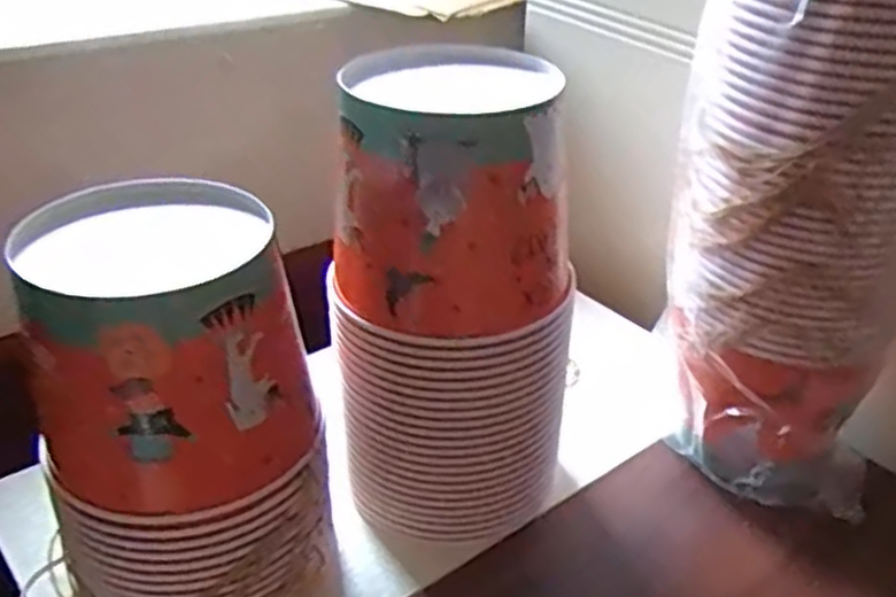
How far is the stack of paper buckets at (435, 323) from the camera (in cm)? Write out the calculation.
Edge pixels: (451, 44), (451, 542)
Real size ~ 33.1 cm
Size in pixels = 542 - 44 = 498 px
Focal length ~ 830 px
Distance from the camera = focal length * real size / size in pixels = 830 * 33.1 / 498 = 55.2 cm
